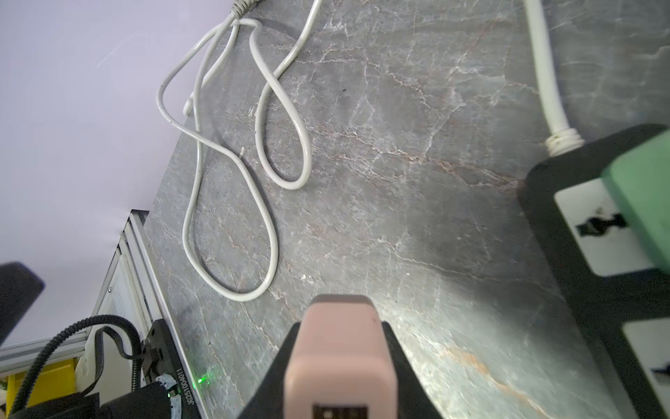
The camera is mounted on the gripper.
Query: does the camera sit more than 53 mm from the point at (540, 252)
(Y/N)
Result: Y
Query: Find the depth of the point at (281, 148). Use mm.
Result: The picture puts the point at (281, 148) at a depth of 246 mm.
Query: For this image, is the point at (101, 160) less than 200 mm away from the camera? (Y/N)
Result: N
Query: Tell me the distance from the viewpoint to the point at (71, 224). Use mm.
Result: Relative to the camera, the point at (71, 224) sits at a depth of 409 mm.
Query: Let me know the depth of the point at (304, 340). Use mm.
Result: Along the camera's viewing axis, the point at (304, 340) is 65 mm out.
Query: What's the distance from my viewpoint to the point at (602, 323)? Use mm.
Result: The point at (602, 323) appears at a camera distance of 91 mm.
